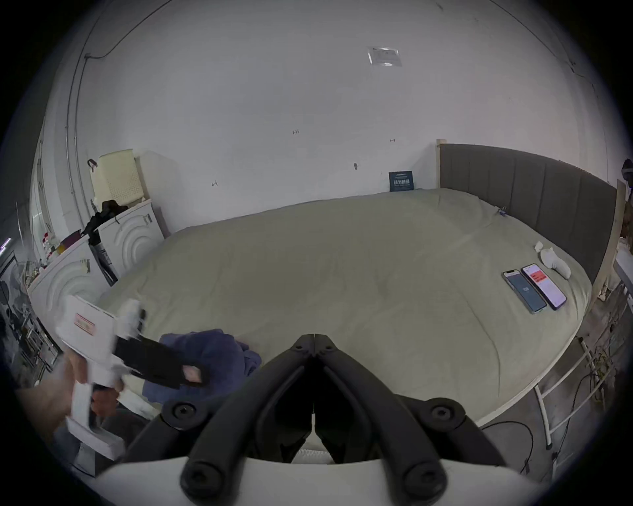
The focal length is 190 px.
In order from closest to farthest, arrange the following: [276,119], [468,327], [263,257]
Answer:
[468,327] → [263,257] → [276,119]

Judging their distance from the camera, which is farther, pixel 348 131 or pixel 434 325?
pixel 348 131

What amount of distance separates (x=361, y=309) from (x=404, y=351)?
118 mm

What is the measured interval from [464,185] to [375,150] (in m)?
0.602

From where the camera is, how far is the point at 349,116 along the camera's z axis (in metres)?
0.967

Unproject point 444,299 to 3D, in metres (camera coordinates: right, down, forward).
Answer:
(0.258, 0.093, 0.313)

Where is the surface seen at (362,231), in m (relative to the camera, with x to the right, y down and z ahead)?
(0.161, -0.079, 0.640)

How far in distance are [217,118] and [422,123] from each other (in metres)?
1.397

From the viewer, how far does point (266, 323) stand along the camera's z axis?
349 millimetres

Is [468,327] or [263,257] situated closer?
[468,327]

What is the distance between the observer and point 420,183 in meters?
1.162

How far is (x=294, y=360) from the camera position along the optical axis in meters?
0.077

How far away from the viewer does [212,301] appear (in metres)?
0.427

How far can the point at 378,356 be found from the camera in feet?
0.837

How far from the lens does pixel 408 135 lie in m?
1.005

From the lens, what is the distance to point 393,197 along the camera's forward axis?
985 mm

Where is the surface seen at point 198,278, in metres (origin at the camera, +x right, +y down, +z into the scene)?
(-0.385, 0.083, 0.535)

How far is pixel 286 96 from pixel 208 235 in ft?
3.225

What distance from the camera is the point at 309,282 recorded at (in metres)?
0.443

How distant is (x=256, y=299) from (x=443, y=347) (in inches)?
15.56

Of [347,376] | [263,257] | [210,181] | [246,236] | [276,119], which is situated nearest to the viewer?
[347,376]

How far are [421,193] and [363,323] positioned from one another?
0.981 meters

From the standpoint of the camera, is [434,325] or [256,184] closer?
[434,325]
